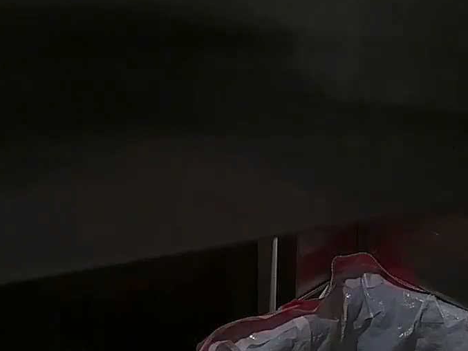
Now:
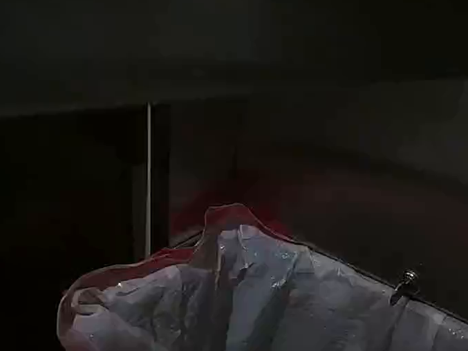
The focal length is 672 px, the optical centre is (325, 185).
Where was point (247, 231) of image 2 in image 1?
[371, 279]
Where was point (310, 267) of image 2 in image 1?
[438, 317]
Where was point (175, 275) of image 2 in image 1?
[305, 326]
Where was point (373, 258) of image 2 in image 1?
out of view
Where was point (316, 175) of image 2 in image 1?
[442, 222]
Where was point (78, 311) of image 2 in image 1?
out of view
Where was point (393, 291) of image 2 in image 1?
out of view
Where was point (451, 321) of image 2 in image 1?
out of view
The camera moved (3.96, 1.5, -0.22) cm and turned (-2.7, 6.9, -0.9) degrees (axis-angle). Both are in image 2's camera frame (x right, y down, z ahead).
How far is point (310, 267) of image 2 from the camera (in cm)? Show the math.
Same point in image 1: (438, 317)
Lens distortion: small
Without the rotation = (438, 317) rotated by (2.7, -6.9, 0.9) degrees = (354, 284)
Shift in x = 354 - 310 = 44 px
Pixels from centre = 354 - 325 = 29 px
Depth = (focal length * move right - pixels from centre * move ahead) / shift = (672 * 3.96 - 29 * (-0.22)) / 44 = (2661.12 - (-6.38)) / 44 = 2667.5 / 44 = 60.6 cm
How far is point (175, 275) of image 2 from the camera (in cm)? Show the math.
Same point in image 1: (305, 326)
Lens distortion: small
Without the rotation = (305, 326) rotated by (2.7, -6.9, 0.9) degrees = (222, 294)
Shift in x = 222 - 175 = 47 px
Pixels from centre = 222 - 325 = -103 px
Depth = (focal length * move right - pixels from centre * move ahead) / shift = (672 * 3.96 - (-103) * (-0.22)) / 47 = (2661.12 - 22.66) / 47 = 2638.46 / 47 = 56.1 cm
